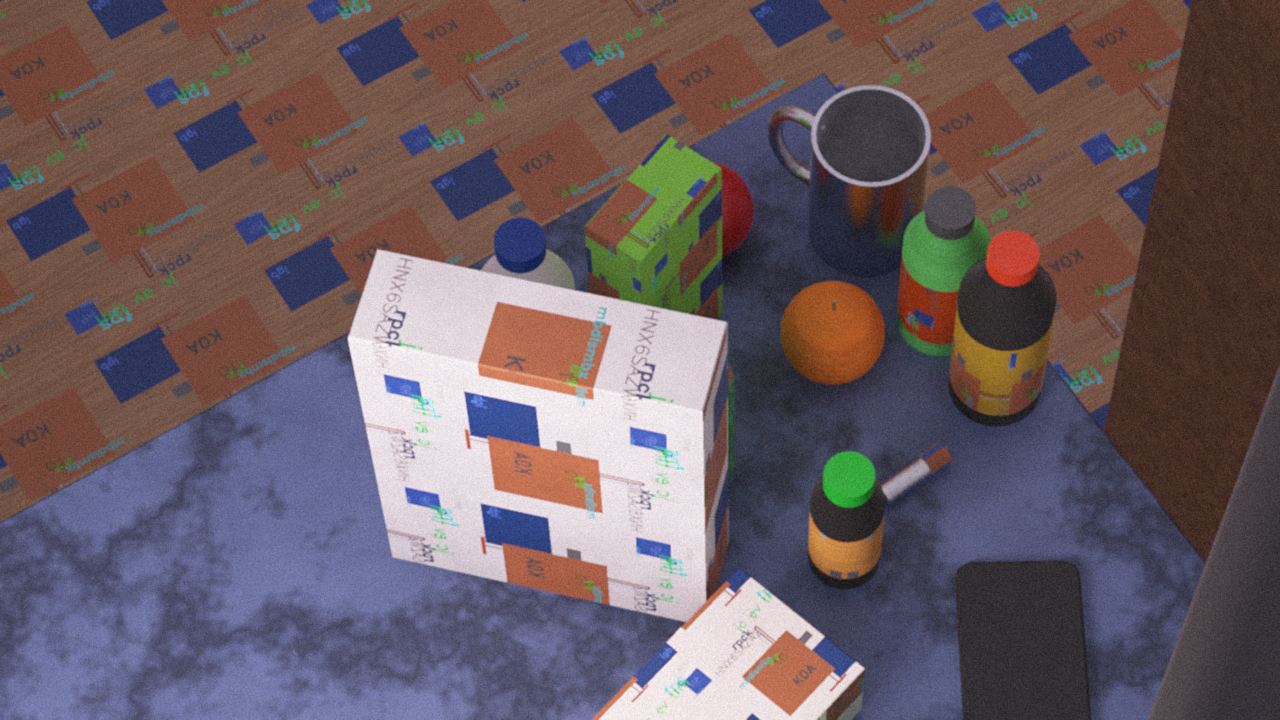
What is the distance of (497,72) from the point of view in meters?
3.39

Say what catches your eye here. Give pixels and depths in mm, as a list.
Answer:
- bottle [1002,333]: 2052 mm
- box [546,434]: 1919 mm

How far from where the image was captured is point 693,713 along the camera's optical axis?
200.1 centimetres

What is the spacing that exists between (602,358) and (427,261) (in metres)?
0.11

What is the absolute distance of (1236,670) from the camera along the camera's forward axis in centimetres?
132.4

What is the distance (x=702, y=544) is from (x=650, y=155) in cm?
23.5

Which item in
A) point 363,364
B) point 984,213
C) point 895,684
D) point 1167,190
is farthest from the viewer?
point 984,213

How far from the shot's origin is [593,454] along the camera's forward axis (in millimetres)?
1926

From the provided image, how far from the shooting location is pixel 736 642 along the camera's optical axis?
2021 millimetres

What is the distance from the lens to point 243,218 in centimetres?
332.1

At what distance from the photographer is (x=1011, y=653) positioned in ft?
6.80

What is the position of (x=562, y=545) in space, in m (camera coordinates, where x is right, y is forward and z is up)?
(-0.046, 2.043, -0.109)

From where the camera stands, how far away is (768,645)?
2020mm

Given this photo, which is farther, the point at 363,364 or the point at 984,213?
the point at 984,213

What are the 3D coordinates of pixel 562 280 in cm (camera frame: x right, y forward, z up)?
(-4.6, 204.2, 4.7)

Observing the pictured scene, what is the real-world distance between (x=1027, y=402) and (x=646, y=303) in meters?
0.25

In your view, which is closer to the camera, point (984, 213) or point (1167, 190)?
point (1167, 190)

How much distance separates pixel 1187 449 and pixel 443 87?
848 mm
